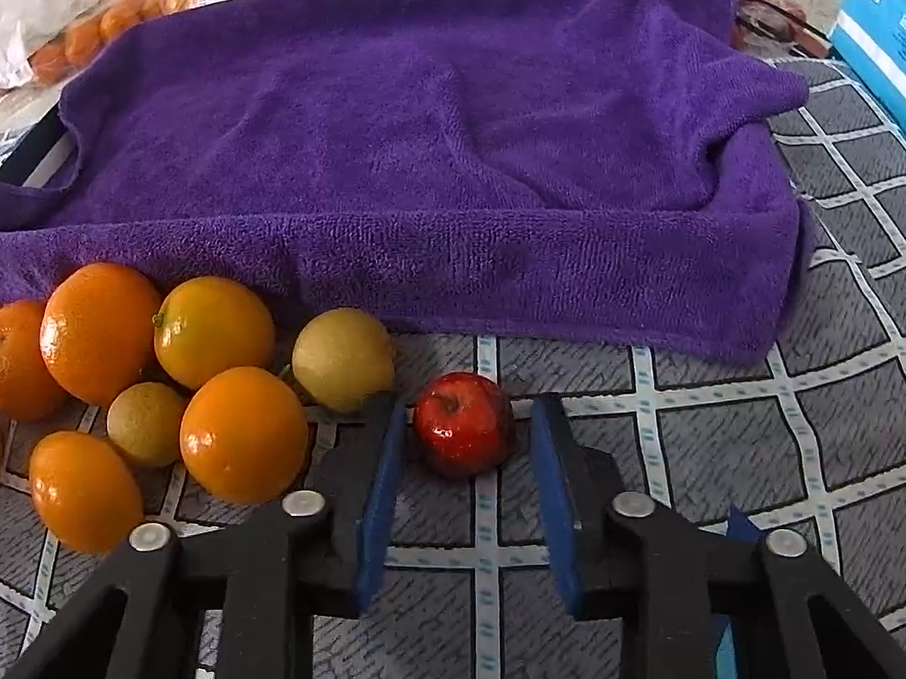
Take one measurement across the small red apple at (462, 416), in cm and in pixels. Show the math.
Real size ≈ 2.5 cm
Edges: (462, 372), (462, 478)
Size in the image = 478 − 372 = 106 px
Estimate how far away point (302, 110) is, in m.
0.215
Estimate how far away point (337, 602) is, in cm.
6.1
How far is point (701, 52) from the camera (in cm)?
17.2
